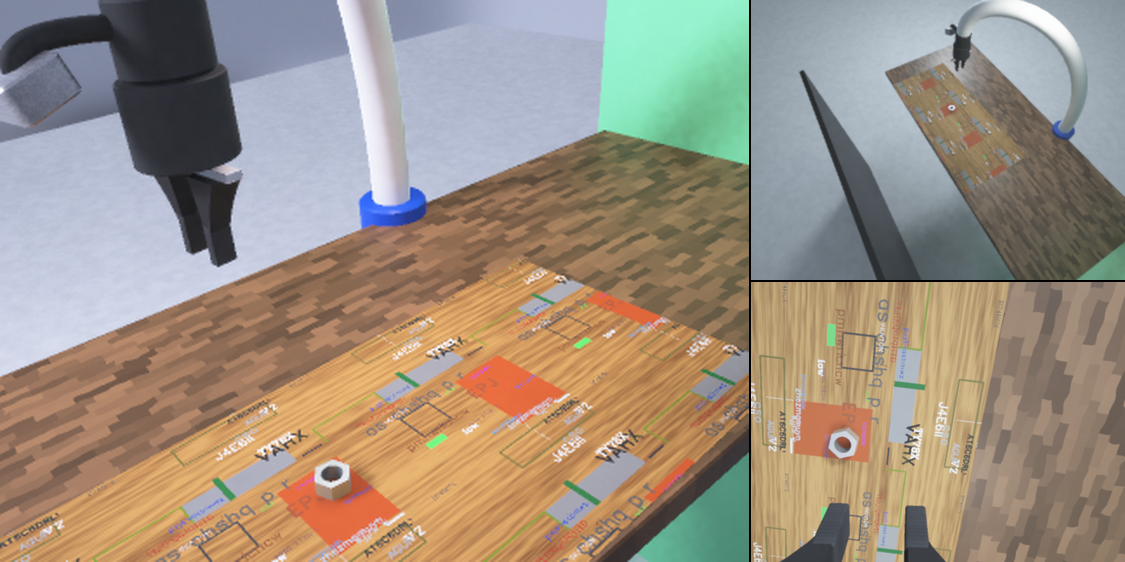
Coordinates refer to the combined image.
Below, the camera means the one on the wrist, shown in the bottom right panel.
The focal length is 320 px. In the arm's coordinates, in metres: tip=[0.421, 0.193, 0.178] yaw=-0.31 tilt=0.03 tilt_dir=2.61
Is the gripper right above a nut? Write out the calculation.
Nut: at (839, 449)
Where the gripper would land: (901, 415)
Offset right in the picture: about -0.061 m
Offset up in the picture: about -0.036 m
Picture right, in the arm's axes = (cos(yaw), sin(yaw)) = (cos(-0.31), sin(-0.31)) = (0.952, -0.305)
Picture up, in the arm's axes = (-sin(yaw), cos(yaw)) = (0.305, 0.952)
Move = offset right * picture right + offset up * picture up = -0.061 * (0.952, -0.305) + (-0.036) * (0.305, 0.952) = (-0.069, -0.016) m
Target = tip + move = (0.421, 0.193) + (-0.069, -0.016) = (0.352, 0.177) m
Length of the move = sqrt((-0.069)^2 + (-0.016)^2) = 0.071 m
Lined up (within 0.02 m)? 0.071 >= 0.02, so no
